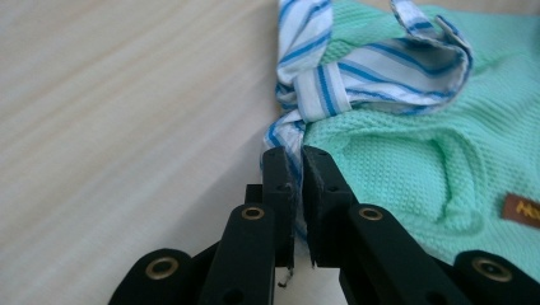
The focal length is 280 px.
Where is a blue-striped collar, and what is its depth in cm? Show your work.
Pixel: (355, 76)
Opposite edges: (275, 93), (457, 93)
Size in pixels = 457 - 275 = 182 px
Real size ≈ 7.8 cm
Depth = focal length × real size / size in pixels = 280 × 7.8 / 182 = 12.0 cm
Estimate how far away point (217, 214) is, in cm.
12.2
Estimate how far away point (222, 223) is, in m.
0.121
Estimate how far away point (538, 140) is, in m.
0.125
